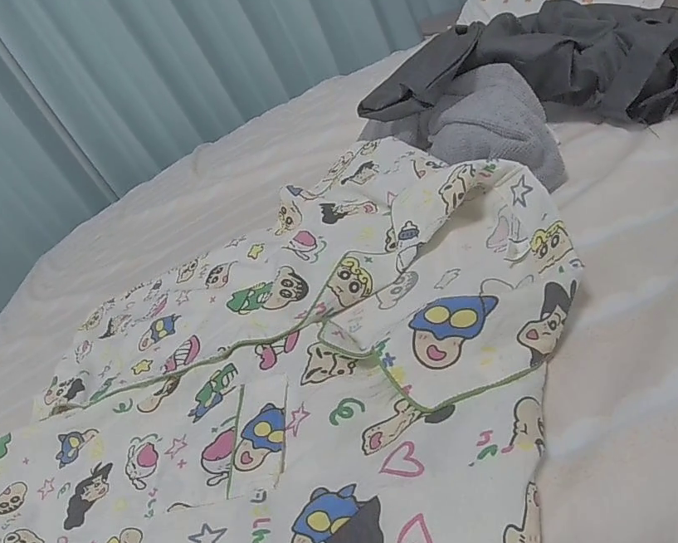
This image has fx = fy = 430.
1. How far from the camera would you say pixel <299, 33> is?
1.560 m.
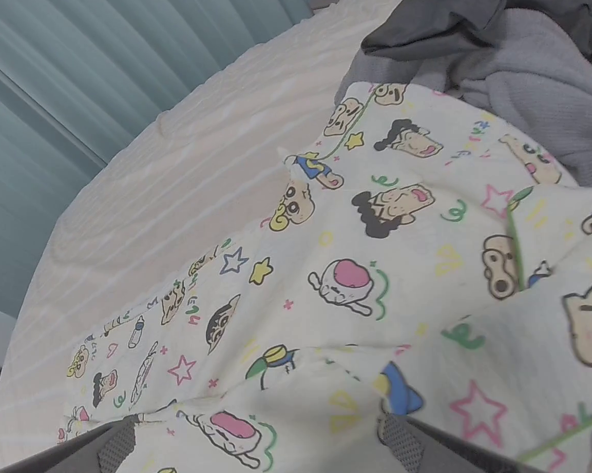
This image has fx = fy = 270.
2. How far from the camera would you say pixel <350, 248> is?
0.196 m.
